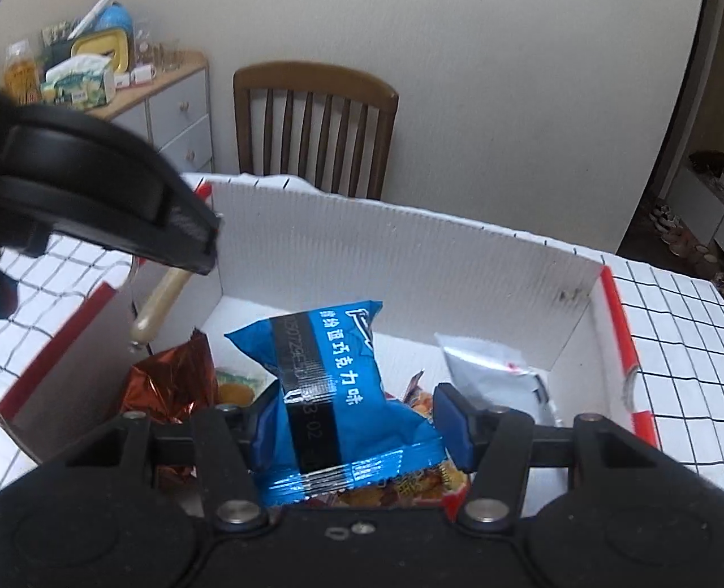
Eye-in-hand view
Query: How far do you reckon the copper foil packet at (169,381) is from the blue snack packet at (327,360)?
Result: roughly 119 mm
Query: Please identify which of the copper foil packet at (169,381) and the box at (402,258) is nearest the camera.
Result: the copper foil packet
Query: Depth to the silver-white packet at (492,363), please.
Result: roughly 167 mm
